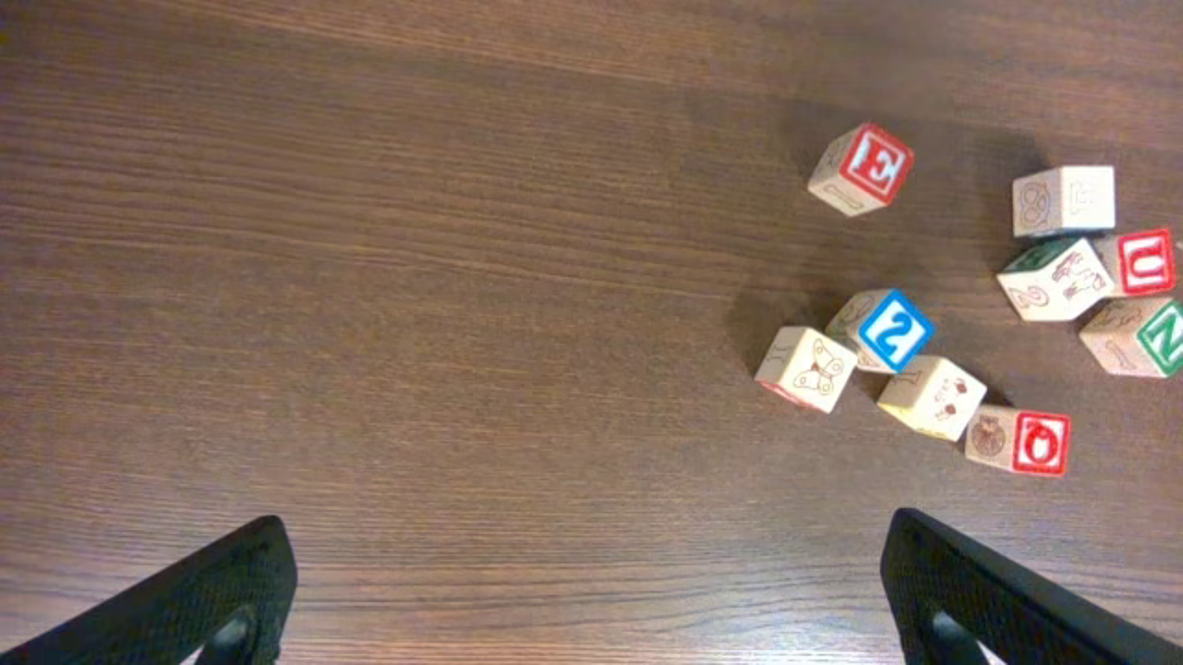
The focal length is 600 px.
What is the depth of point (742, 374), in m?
0.304
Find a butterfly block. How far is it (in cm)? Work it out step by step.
Pixel: (806, 368)
Edge pixels: (769, 348), (842, 387)
Apparent span = √((842 − 769)² + (387 − 348)²) = 83 px
Real span ≈ 3.9 cm
Distance = focal length × real span / apparent span = 600 × 3.9 / 83 = 28.2 cm
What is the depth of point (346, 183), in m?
0.279
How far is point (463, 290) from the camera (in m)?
0.286
